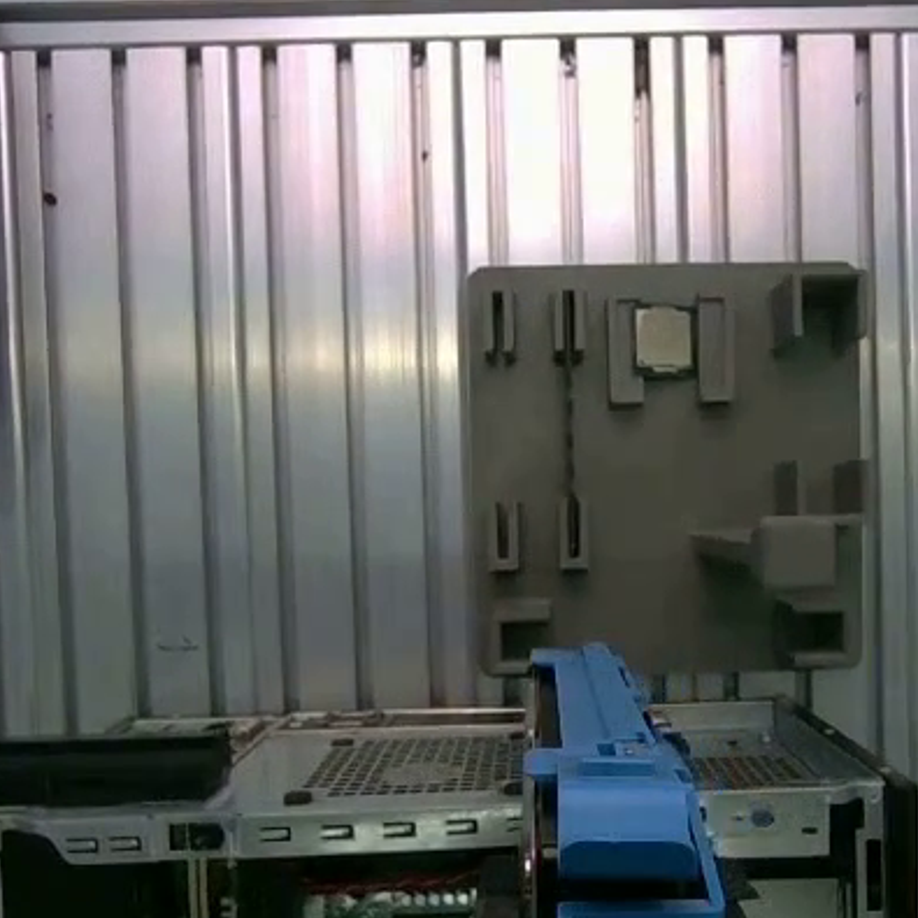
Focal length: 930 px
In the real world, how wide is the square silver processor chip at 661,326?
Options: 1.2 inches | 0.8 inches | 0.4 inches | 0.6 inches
1.2 inches
